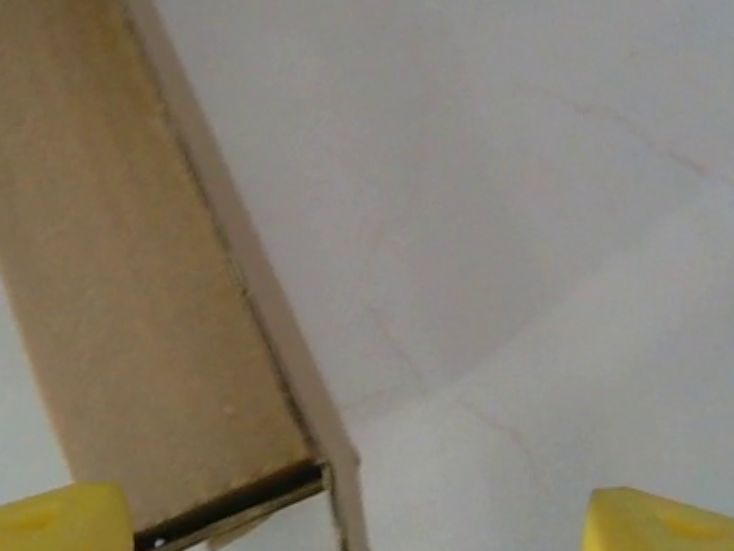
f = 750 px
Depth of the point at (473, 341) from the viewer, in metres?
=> 0.335 metres
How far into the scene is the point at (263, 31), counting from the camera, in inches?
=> 14.1 inches
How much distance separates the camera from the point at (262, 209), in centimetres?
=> 33.7 centimetres
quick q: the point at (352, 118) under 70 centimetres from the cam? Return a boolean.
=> True
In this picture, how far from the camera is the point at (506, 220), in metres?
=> 0.352 metres
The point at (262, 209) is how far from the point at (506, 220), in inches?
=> 4.5 inches
